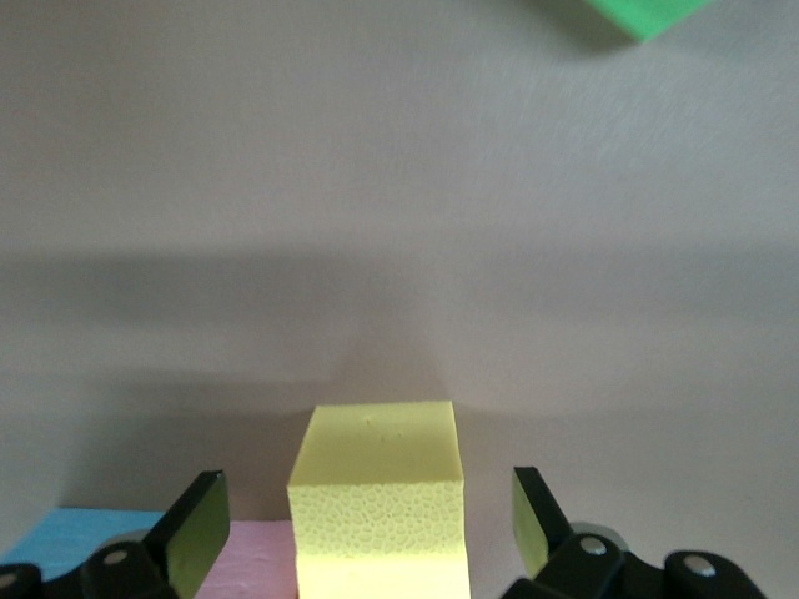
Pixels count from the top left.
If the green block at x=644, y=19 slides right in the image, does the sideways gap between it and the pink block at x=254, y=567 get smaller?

No.

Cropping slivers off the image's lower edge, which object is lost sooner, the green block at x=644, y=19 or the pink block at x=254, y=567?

The pink block.

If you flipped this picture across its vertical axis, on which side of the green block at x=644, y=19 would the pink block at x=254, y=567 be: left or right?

Right.

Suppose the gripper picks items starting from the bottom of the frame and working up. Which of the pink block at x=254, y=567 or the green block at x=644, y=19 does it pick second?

The green block.

